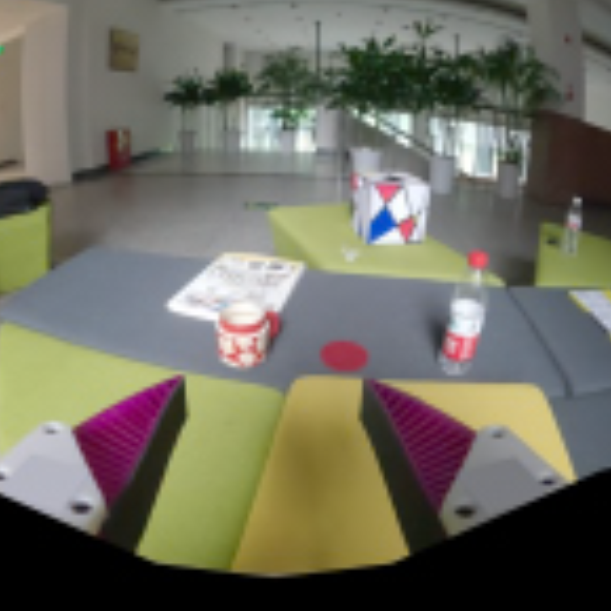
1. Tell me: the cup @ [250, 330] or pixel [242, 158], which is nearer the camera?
The cup @ [250, 330].
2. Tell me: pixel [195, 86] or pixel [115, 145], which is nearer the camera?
Pixel [115, 145].
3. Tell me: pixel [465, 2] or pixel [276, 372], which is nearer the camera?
Pixel [276, 372].
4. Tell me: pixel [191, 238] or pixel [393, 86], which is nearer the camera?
Pixel [191, 238].
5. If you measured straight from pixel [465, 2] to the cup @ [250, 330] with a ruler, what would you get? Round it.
644 centimeters.
